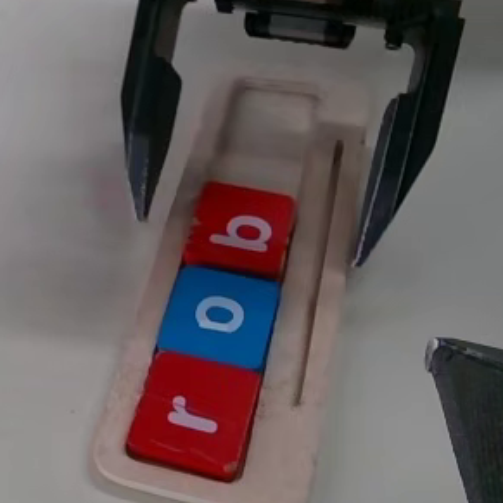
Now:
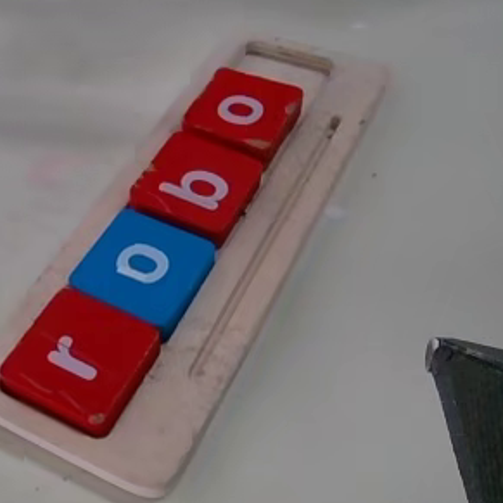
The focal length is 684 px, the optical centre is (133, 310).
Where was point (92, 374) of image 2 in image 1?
moved
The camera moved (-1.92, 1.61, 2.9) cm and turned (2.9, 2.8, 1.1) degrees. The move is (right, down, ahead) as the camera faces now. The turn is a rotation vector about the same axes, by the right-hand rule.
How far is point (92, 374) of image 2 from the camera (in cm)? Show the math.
Match in image 1: it moved, so can't triangulate
Depth by eye ≈ 16.1 cm
